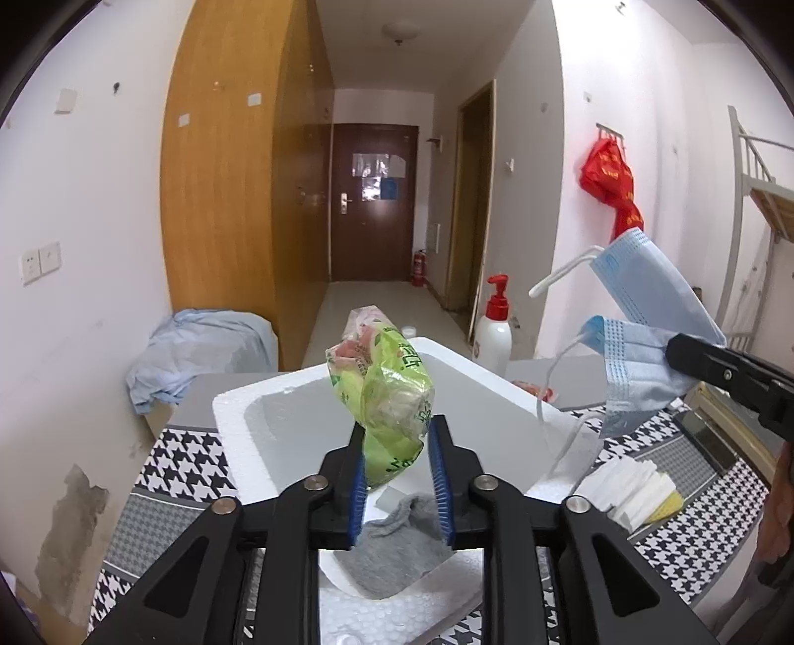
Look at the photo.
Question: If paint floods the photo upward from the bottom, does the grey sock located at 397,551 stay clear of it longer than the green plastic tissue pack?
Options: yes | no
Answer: no

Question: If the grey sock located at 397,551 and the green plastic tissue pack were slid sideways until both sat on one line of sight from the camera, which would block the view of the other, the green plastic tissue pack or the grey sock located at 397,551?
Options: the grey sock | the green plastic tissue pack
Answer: the green plastic tissue pack

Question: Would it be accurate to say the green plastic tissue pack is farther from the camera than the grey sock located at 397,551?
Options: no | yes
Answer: no

